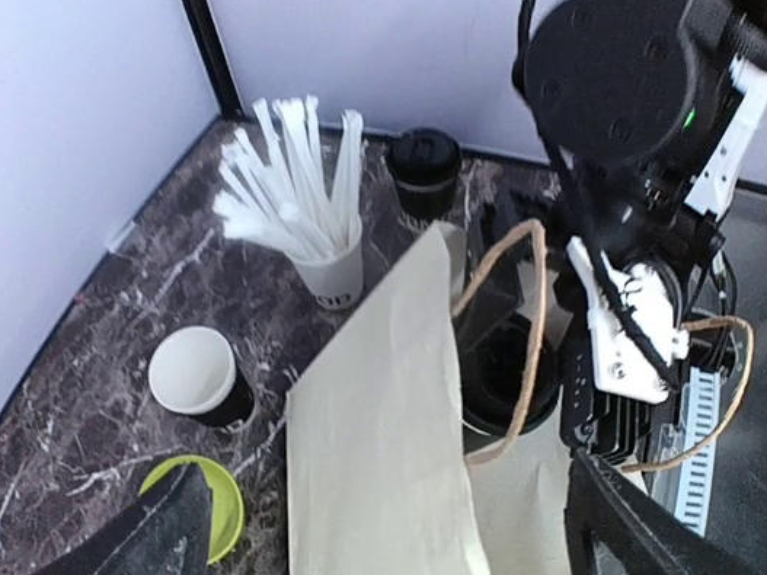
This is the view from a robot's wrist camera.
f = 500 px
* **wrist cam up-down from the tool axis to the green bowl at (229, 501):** 335mm down
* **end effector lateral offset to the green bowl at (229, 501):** 150mm to the left
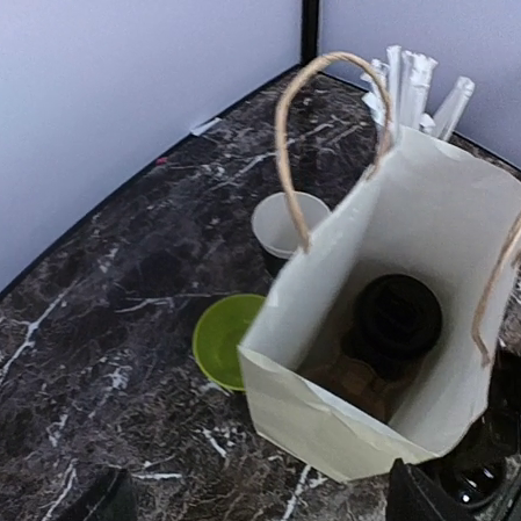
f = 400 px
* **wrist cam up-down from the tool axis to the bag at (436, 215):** 10mm up
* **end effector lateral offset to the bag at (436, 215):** 154mm to the right
